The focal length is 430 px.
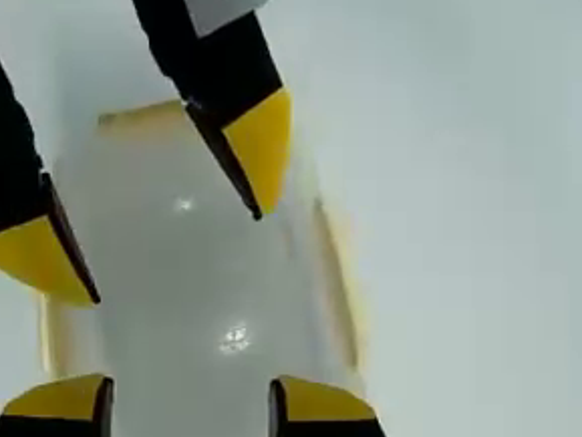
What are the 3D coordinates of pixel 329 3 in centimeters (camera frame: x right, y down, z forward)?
(3.7, -16.3, 29.8)

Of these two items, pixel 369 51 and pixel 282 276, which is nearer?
pixel 282 276

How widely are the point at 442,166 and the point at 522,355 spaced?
12.7 cm

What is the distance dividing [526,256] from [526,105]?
0.382 feet

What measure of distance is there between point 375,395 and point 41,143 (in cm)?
25.1

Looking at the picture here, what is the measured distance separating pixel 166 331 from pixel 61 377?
64 mm

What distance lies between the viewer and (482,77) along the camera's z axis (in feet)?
0.937

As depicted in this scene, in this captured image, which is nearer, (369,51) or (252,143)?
(252,143)

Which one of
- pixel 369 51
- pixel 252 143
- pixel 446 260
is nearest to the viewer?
pixel 252 143

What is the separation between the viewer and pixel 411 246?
0.236 metres

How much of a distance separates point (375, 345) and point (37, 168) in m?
0.184

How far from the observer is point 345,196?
0.796 ft

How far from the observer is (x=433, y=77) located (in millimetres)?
280

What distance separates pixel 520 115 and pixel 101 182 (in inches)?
11.53

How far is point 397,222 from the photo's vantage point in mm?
240

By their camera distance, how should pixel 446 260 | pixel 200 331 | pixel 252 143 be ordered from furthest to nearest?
pixel 446 260 > pixel 200 331 > pixel 252 143

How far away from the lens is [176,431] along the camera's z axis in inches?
7.50

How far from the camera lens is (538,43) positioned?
0.309 metres

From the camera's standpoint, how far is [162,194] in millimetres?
233

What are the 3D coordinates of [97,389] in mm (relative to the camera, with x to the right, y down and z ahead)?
(-45, 44, 91)

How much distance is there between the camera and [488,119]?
272 mm

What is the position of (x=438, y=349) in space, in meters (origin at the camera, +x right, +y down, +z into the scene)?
(0.083, 0.071, 0.217)

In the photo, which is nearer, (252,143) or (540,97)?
(252,143)
